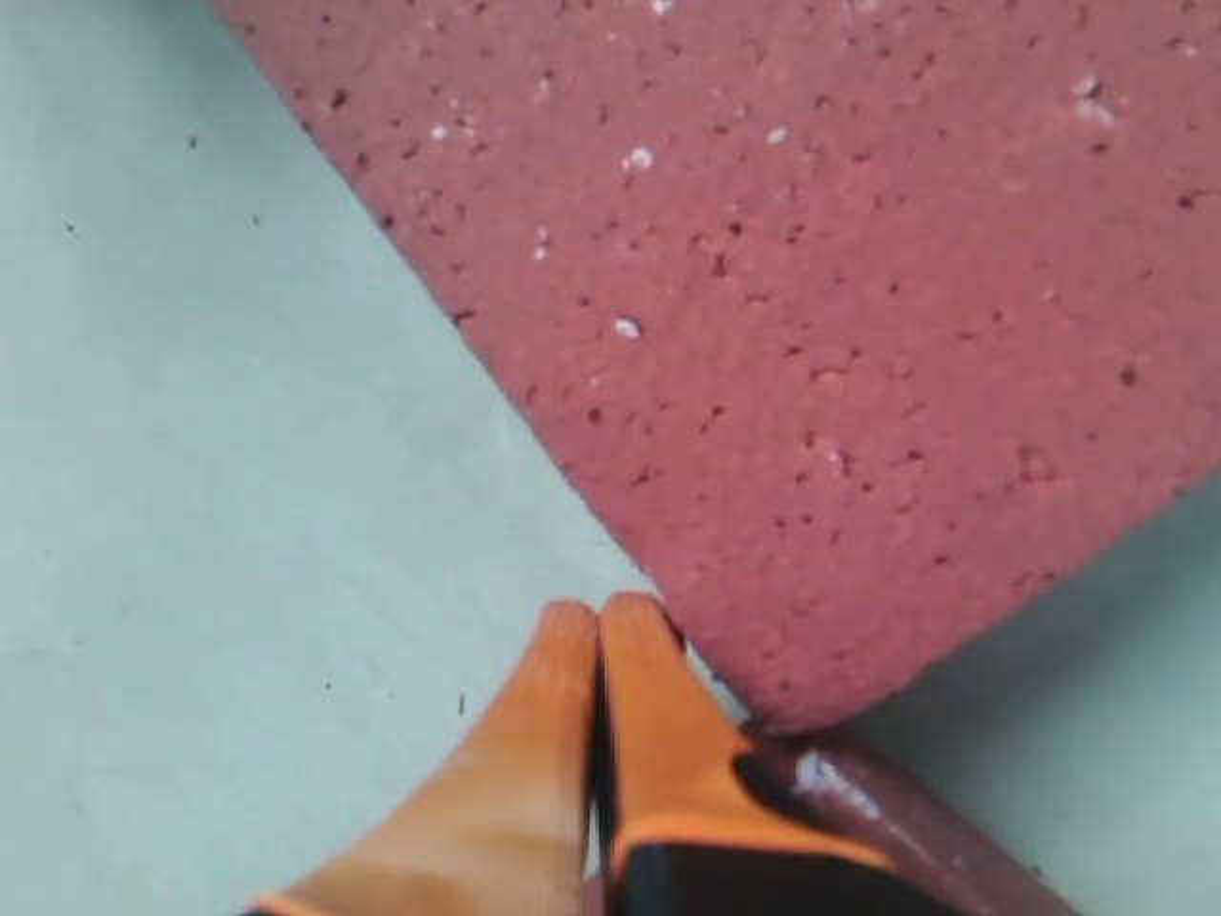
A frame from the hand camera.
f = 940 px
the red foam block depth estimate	4in
